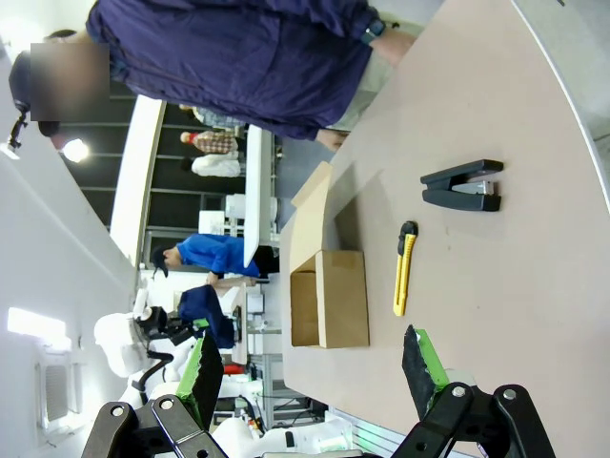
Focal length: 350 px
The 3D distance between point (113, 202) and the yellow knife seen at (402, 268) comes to 675.4 cm.
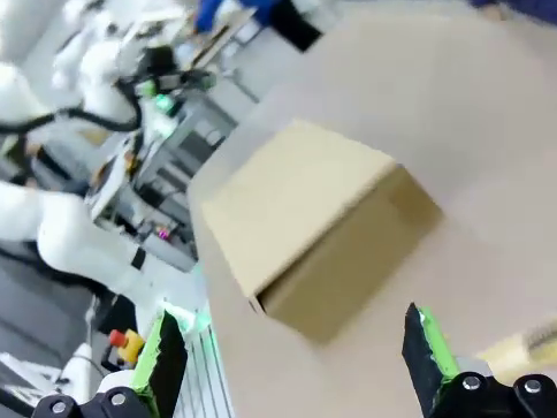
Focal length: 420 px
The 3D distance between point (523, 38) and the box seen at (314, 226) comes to 37.3 cm.
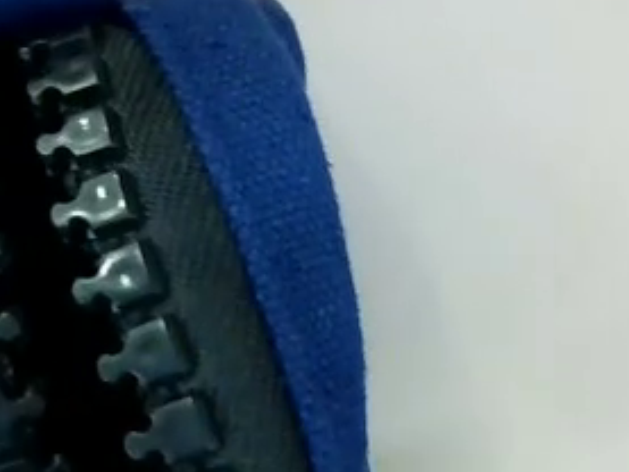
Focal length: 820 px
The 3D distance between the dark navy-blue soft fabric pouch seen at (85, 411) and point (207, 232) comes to 2.2 cm.
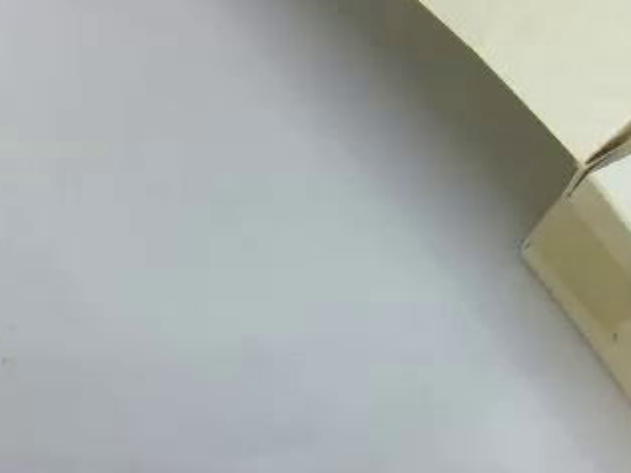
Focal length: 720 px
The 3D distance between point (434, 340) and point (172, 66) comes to 14.4 cm.
